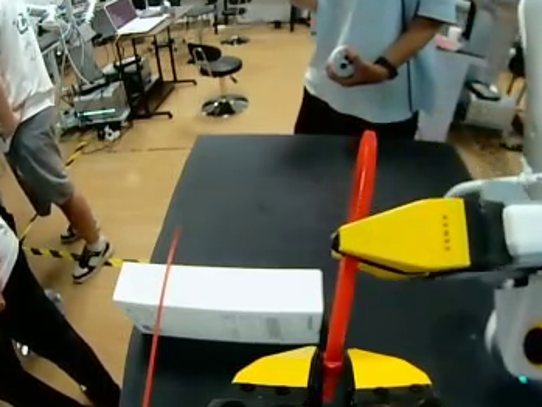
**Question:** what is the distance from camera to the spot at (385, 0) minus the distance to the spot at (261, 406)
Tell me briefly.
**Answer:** The spot at (385, 0) sits 0.530 m further back.

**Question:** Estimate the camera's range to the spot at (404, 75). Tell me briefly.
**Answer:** About 0.724 m from the camera.

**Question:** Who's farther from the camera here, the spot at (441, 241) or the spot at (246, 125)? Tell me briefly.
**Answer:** The spot at (246, 125) is more distant.

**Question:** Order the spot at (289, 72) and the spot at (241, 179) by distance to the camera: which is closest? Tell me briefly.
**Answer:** The nearer one is the spot at (241, 179).

